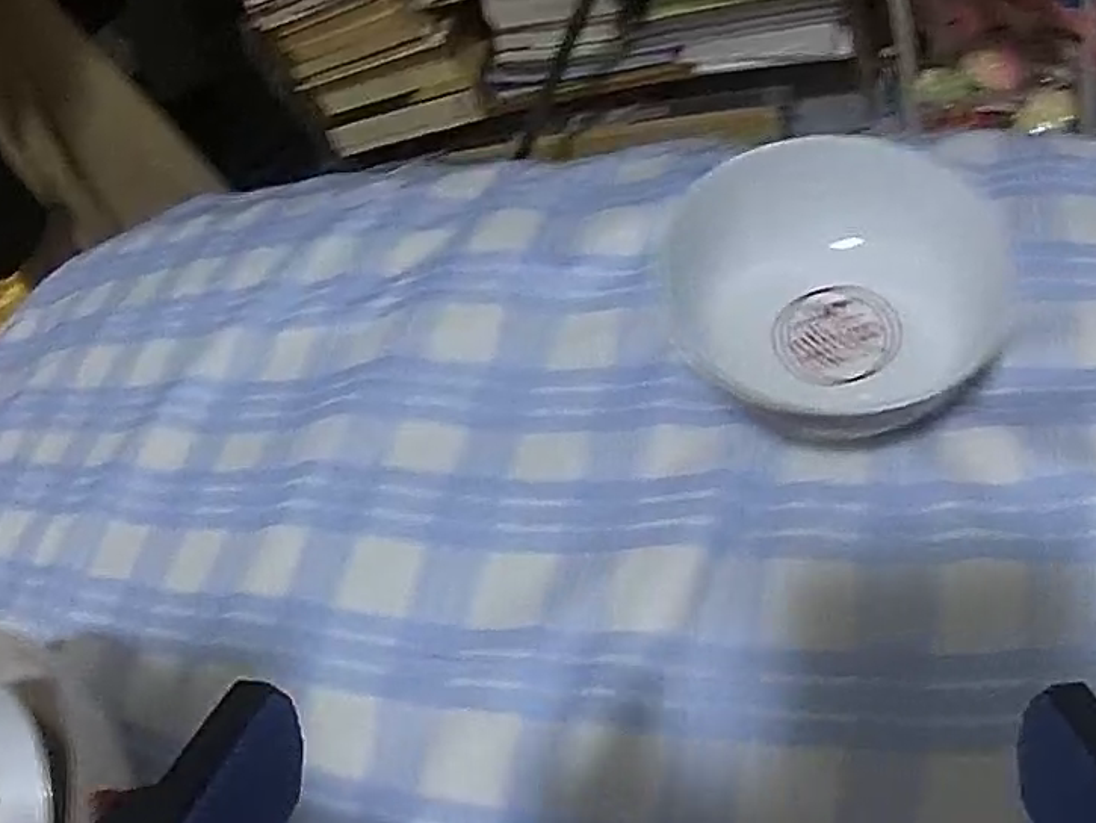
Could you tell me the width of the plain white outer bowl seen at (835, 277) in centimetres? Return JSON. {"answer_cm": 11.2}
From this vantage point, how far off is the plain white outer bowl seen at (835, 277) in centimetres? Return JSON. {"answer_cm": 33.1}
